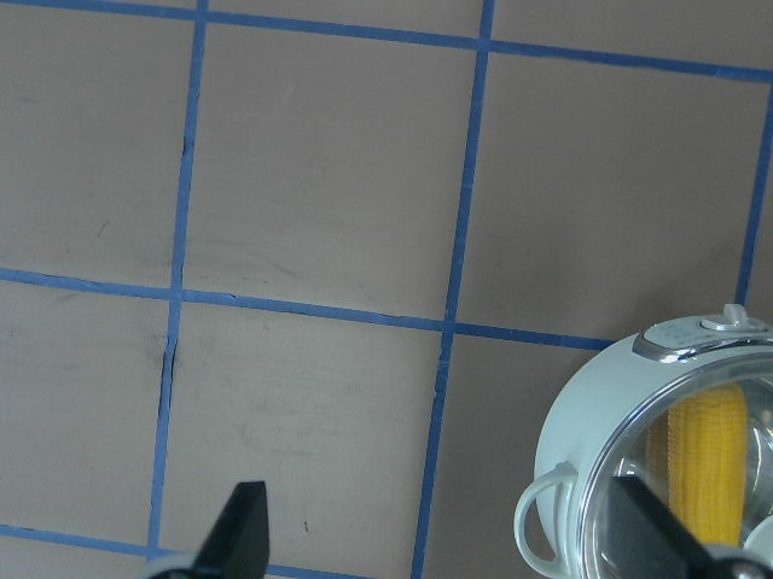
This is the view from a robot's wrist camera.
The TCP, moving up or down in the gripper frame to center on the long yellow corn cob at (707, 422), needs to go 58 mm down.
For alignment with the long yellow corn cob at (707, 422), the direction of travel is right.
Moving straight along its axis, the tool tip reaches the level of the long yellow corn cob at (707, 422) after 221 mm.
